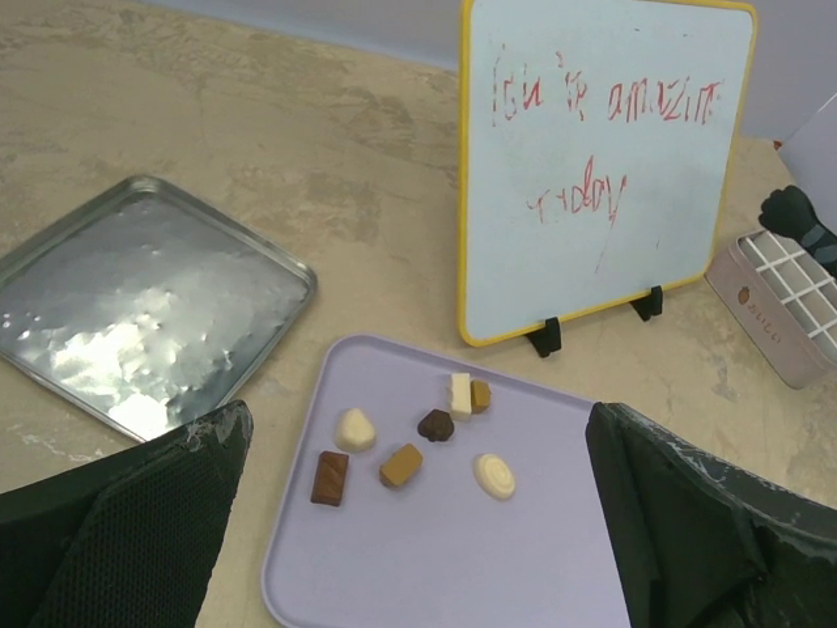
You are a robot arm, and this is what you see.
Turning the image 90 degrees clockwise, in which half would the tray at (141, 304) land, top or bottom? top
Which side of centre would the tray at (141, 304) appear on in a copy of this photo wrongly mirrored left-to-right once, left or right? right
